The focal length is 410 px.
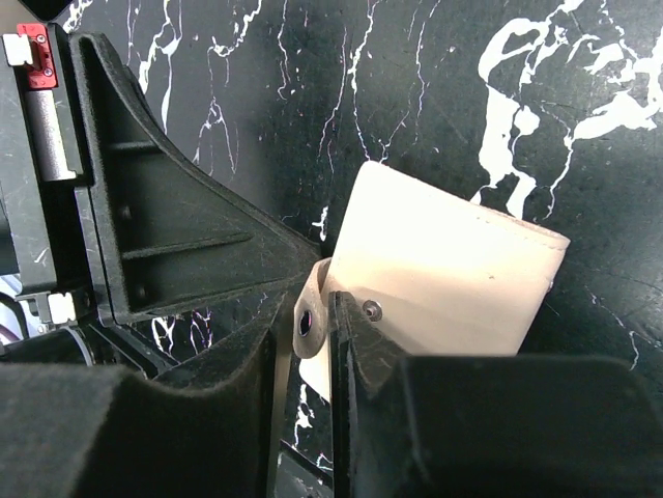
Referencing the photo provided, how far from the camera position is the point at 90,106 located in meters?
0.13

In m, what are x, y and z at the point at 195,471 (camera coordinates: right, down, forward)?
(-0.016, 0.026, 0.048)

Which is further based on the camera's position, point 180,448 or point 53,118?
point 53,118

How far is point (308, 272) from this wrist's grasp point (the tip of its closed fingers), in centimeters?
2.4

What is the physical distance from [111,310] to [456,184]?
0.13m

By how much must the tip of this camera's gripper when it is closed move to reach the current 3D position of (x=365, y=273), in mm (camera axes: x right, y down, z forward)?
(20, -9, 1)

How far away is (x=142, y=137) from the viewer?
0.470 feet

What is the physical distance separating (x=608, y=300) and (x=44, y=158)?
18.3 centimetres

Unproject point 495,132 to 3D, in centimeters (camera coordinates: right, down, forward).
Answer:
(5.4, -4.0, 13.5)

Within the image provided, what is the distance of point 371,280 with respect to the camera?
5.88 inches

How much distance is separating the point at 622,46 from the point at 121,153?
159 millimetres

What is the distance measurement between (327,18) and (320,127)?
0.141 ft

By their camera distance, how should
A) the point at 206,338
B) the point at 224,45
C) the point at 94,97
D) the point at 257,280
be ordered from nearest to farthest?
1. the point at 94,97
2. the point at 257,280
3. the point at 224,45
4. the point at 206,338

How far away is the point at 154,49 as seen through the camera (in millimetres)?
238

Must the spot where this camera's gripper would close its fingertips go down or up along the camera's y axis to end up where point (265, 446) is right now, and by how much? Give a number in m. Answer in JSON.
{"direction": "down", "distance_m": 0.022}

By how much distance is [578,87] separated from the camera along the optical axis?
0.12 metres

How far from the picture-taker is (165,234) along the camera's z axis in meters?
0.15

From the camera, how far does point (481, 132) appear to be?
13.8 centimetres

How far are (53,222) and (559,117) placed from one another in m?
0.16

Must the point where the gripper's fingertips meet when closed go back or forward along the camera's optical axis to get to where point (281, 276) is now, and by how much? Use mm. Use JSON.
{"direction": "forward", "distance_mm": 19}

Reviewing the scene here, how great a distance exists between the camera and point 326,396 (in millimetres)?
173

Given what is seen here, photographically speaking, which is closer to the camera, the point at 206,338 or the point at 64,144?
the point at 64,144

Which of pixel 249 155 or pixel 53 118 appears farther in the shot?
pixel 249 155

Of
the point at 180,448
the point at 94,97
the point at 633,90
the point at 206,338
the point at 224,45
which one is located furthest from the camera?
the point at 206,338

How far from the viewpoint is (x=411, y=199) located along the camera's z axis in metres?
0.14

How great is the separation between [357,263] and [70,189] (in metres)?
0.10

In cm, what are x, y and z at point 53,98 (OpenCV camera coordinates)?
(-8.9, -4.9, 12.8)
